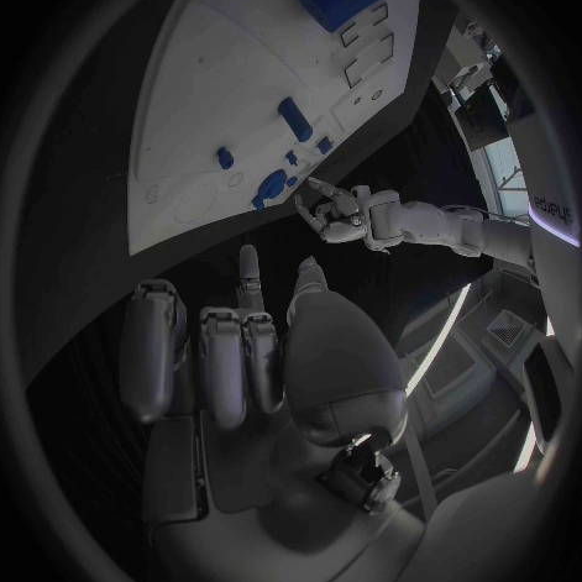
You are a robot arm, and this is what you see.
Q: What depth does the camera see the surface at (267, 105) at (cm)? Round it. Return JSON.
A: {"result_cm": 11}
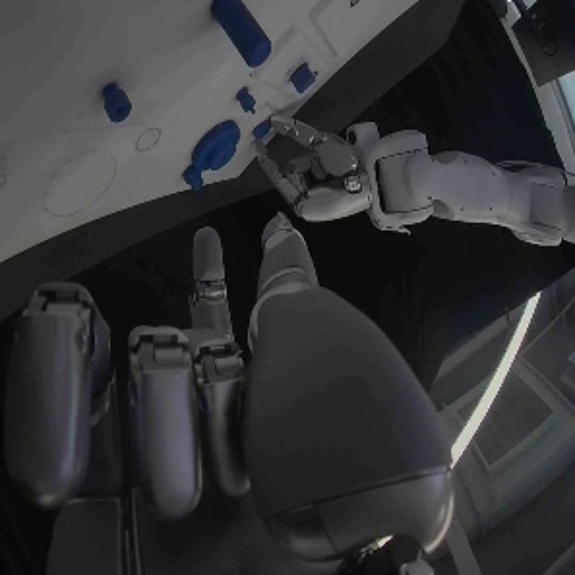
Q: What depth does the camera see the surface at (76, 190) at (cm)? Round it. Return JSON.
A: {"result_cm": 16}
